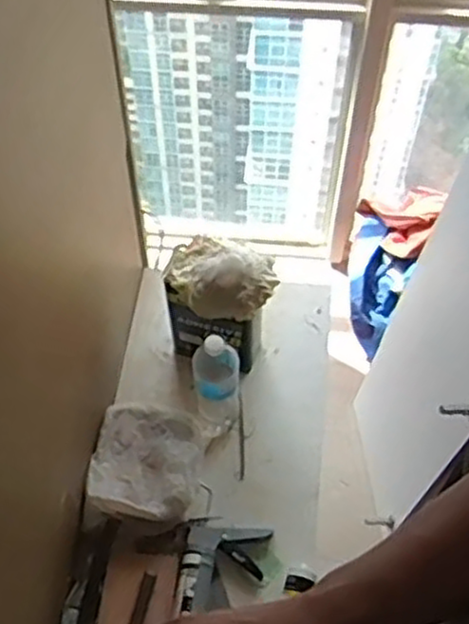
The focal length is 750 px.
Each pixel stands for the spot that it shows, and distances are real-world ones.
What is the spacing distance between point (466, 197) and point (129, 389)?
75.8 centimetres

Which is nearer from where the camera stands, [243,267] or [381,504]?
[243,267]

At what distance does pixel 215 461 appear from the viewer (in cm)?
133.5

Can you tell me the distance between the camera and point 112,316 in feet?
4.725

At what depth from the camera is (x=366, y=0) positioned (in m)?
1.861

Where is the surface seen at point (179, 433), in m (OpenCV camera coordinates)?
(-0.095, 0.212, 1.276)

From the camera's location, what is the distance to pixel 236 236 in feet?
8.426

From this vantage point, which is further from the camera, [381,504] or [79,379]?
[381,504]

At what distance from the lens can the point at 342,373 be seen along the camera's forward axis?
7.620 feet

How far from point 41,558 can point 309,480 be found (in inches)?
19.42

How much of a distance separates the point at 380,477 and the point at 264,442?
64.9 centimetres

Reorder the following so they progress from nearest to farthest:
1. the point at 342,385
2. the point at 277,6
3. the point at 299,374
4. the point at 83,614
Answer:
the point at 83,614 → the point at 299,374 → the point at 277,6 → the point at 342,385

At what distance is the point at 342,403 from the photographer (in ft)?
7.702

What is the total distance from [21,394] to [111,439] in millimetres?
188

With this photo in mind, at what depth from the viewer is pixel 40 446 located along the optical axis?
3.920 ft

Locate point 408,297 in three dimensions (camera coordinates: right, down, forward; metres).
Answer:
(0.383, -0.028, 1.674)

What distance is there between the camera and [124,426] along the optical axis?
1.305 meters

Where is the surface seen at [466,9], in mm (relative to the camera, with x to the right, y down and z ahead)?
(553, -718, 1882)

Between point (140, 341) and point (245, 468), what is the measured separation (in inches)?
13.27

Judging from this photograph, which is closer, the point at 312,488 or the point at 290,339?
the point at 312,488

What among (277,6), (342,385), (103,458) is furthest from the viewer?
(342,385)

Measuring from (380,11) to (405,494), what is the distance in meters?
1.169

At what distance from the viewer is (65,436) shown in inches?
48.91
